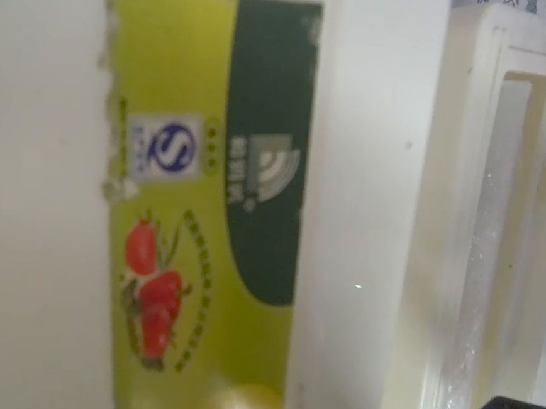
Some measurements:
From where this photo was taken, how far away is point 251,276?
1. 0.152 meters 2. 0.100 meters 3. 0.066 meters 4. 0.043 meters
3
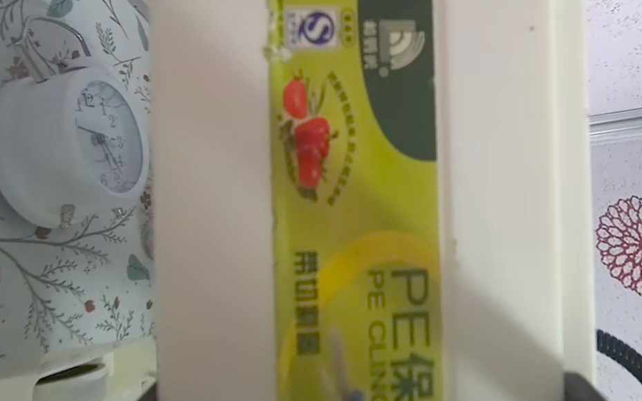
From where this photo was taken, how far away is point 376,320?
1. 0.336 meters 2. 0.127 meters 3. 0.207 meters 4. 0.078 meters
4
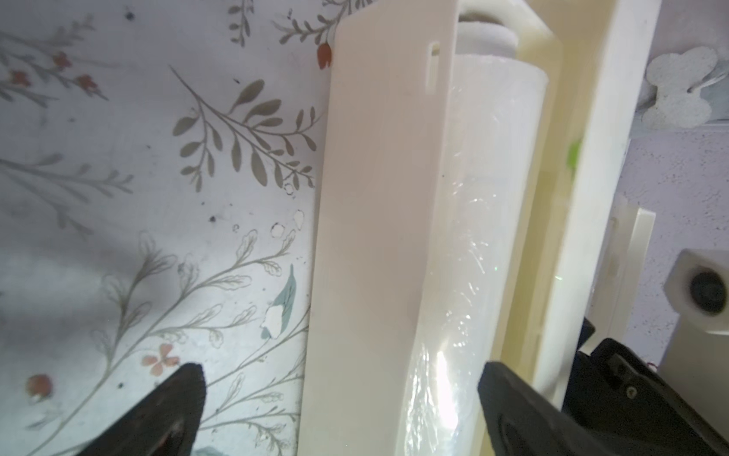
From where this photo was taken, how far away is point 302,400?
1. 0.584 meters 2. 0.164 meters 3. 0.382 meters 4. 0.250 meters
2
